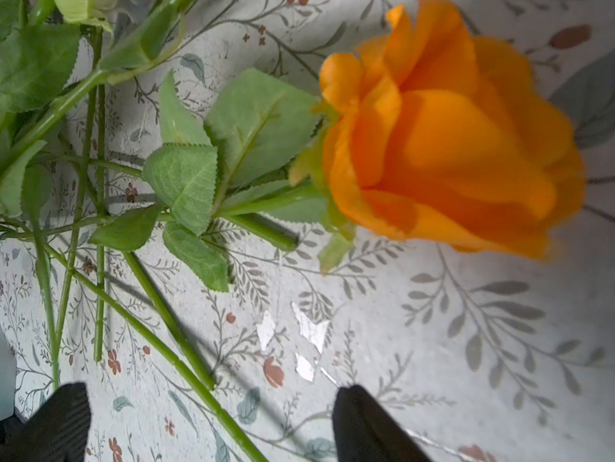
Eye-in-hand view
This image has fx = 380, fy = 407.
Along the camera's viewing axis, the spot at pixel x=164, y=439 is 241 millimeters out.
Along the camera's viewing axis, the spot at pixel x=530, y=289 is 135 millimeters out.
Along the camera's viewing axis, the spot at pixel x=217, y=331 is 207 millimeters out.
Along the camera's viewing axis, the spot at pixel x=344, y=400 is 94 millimeters out.
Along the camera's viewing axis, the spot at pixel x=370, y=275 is 160 millimeters out.
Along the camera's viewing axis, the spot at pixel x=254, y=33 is 176 millimeters out.
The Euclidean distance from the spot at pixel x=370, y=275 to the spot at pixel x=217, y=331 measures 94 millimeters.
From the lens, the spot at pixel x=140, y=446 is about 257 millimeters away.
